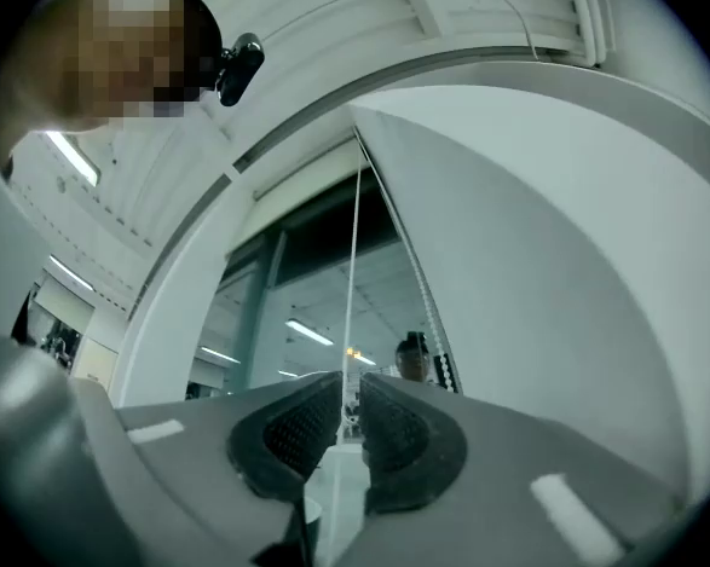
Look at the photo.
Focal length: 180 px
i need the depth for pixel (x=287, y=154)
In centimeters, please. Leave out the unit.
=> 87.3
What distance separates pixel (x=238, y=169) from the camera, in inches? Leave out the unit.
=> 39.4
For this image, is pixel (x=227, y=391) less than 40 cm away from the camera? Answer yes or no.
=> No.
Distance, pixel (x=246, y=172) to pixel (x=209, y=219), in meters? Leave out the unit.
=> 0.445
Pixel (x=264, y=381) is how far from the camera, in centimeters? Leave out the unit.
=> 69.3
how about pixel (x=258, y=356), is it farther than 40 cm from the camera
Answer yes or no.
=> Yes.
